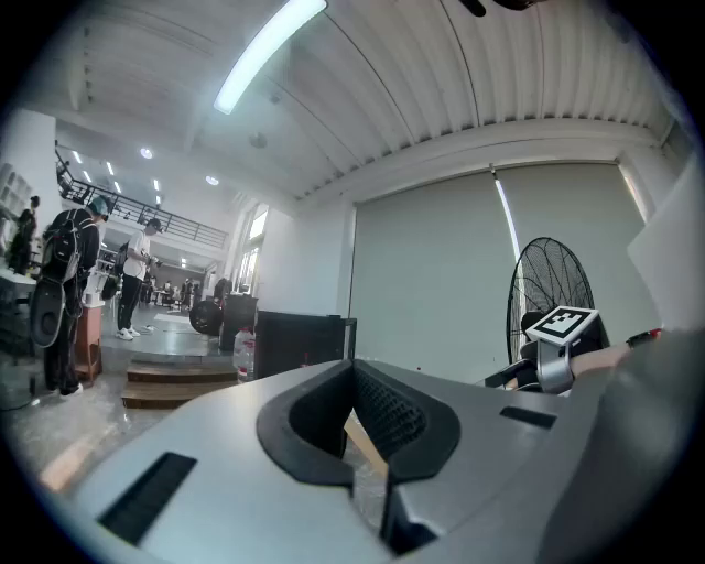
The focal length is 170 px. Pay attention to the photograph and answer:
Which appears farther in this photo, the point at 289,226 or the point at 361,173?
the point at 289,226

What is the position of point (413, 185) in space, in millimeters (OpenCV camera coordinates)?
(868, -1365, 2140)

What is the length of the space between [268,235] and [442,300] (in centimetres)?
418.0

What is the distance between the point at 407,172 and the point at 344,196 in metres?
1.065

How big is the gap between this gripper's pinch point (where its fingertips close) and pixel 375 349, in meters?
2.082

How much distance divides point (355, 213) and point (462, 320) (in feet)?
7.288

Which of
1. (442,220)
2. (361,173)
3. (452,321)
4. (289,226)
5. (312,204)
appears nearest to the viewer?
(452,321)

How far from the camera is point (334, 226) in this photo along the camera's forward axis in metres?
2.537

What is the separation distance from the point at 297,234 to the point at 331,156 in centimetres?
154.0

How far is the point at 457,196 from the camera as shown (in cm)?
179.5

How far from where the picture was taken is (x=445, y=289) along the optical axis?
1.702 m

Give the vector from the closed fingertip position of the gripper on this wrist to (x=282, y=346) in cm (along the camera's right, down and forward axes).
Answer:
(-40.7, 32.2, 75.2)

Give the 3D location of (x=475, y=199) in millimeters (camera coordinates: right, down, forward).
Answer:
(1493, -984, 1659)

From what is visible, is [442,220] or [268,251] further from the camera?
[268,251]

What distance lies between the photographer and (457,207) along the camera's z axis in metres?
1.780

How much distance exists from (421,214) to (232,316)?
344.4cm

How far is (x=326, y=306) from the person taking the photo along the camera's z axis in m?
2.251

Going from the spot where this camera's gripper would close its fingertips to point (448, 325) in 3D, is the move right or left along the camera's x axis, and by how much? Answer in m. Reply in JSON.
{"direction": "right", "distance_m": 1.006}

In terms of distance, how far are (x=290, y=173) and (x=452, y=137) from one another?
2.529 metres

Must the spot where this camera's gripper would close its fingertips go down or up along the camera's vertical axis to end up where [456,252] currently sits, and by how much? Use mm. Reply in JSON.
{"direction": "up", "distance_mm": 363}

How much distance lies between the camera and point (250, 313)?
278.5 cm

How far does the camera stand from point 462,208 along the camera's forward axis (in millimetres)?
1744

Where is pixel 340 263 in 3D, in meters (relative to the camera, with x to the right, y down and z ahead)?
(-0.174, -0.228, 2.316)

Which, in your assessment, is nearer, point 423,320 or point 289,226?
point 423,320

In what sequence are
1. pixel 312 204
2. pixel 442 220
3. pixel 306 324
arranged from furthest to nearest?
pixel 312 204, pixel 442 220, pixel 306 324

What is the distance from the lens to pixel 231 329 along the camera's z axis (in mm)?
2509

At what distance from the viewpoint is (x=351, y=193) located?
2559mm
